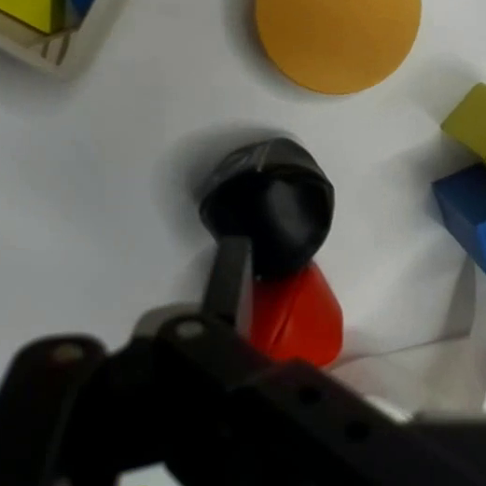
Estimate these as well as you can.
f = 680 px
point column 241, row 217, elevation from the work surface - 5 centimeters
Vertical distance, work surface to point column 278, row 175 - 5 centimeters
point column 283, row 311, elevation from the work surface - 7 centimeters
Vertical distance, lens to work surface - 32 centimeters
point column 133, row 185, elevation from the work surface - 0 centimeters
